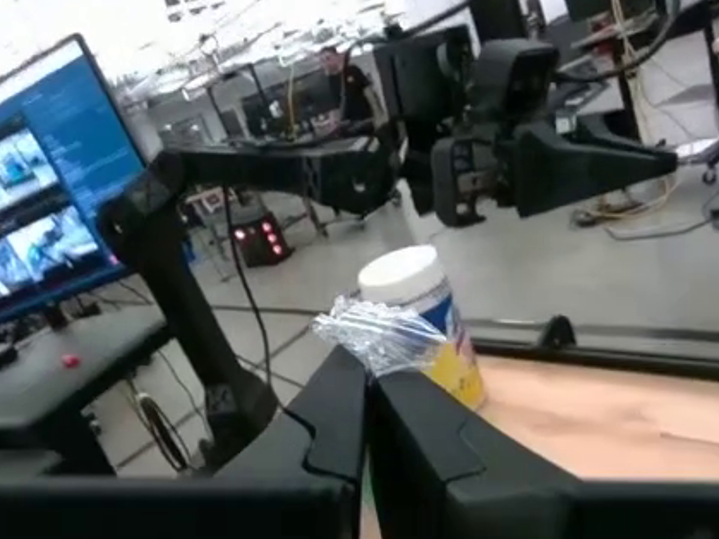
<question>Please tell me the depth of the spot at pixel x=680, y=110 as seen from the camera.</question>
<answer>about 426.1 cm</answer>
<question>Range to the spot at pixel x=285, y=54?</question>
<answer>about 549.3 cm</answer>
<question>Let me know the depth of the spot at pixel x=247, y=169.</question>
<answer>about 51.2 cm</answer>
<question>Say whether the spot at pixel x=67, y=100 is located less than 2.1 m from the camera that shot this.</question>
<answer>yes</answer>
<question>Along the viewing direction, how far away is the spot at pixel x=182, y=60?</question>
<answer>about 521.0 cm</answer>
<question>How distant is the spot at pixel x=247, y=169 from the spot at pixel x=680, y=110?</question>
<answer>about 459.6 cm</answer>
